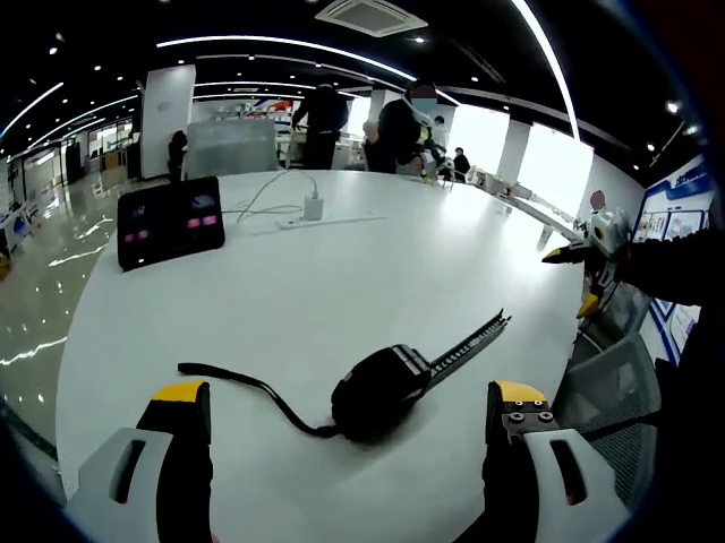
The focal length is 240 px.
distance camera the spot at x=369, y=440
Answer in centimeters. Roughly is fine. 19
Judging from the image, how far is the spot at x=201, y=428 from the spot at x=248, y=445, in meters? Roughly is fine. 0.14
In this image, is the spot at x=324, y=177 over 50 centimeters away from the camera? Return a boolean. true
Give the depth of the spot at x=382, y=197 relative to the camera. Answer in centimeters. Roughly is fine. 86
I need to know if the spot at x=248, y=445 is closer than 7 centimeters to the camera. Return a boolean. false
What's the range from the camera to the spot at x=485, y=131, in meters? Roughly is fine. 4.42
